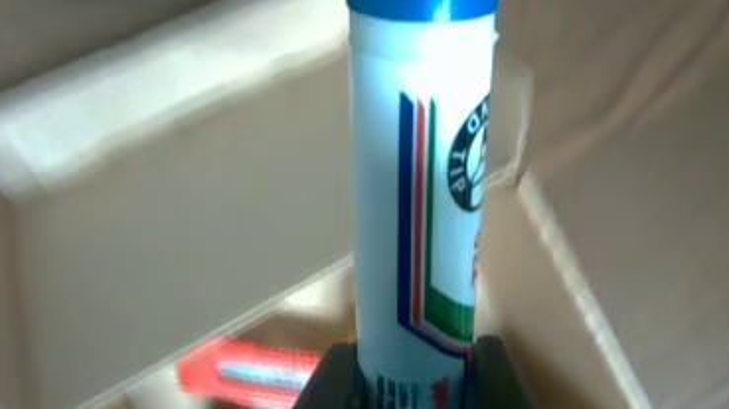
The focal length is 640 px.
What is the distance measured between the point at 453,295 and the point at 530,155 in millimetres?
312

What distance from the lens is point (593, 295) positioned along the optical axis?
1.216 ft

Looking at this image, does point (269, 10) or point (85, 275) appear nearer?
point (85, 275)

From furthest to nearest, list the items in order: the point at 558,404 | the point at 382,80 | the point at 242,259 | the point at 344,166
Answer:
1. the point at 558,404
2. the point at 344,166
3. the point at 242,259
4. the point at 382,80

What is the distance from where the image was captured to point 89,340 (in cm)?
24.1

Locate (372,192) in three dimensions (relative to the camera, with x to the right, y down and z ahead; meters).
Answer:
(0.001, -0.001, 0.067)

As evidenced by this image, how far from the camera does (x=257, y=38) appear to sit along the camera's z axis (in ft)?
1.041

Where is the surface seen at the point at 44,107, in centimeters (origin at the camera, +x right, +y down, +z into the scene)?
(-14.4, -4.4, 29.4)

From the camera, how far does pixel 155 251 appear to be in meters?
0.265

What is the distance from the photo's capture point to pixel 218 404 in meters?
0.326

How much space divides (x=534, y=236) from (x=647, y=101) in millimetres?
179

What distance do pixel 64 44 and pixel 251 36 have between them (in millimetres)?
94

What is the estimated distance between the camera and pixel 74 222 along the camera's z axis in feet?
0.961

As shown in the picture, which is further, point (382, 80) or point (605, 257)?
point (605, 257)

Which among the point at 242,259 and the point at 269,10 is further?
the point at 269,10

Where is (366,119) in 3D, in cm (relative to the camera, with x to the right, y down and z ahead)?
(0.0, -0.9, 6.4)

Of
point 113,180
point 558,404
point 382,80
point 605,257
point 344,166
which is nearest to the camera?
point 382,80

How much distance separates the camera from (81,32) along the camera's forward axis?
0.322 m

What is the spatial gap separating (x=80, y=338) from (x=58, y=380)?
0.053ft

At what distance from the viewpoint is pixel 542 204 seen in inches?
14.49

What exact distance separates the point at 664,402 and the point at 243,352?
246 millimetres

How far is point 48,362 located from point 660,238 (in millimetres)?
327

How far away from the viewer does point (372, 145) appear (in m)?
0.065
